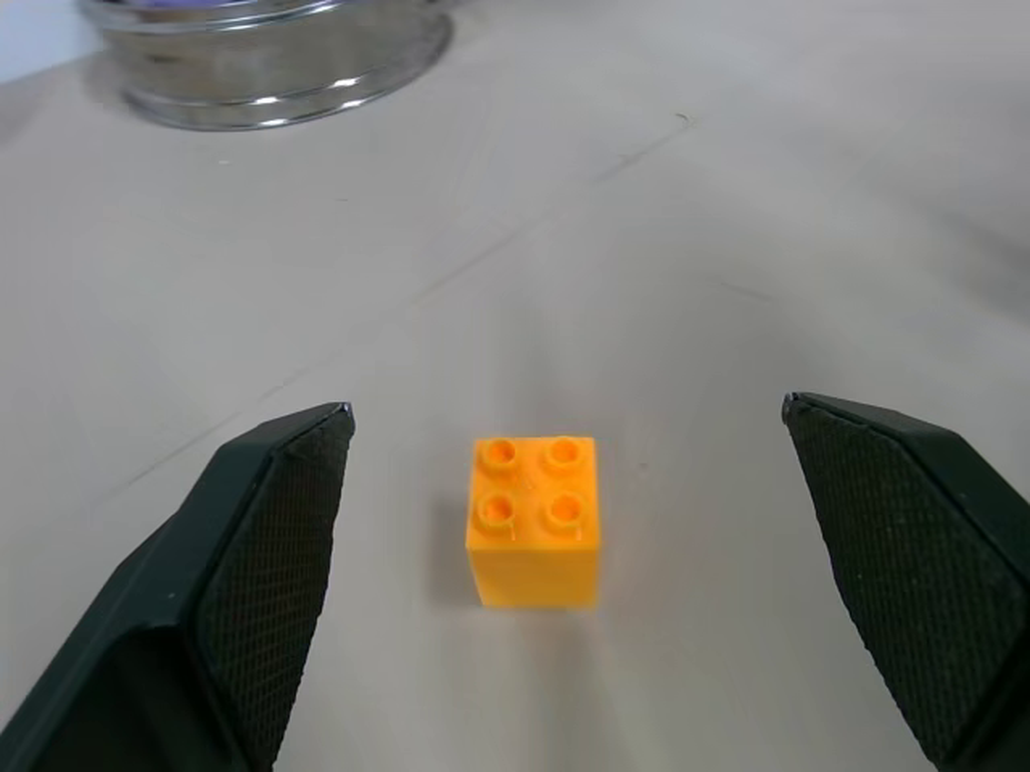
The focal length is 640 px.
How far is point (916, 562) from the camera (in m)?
0.07
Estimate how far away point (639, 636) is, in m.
0.17
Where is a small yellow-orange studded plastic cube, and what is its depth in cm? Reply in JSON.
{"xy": [535, 518], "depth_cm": 14.7}
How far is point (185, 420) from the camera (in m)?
0.23
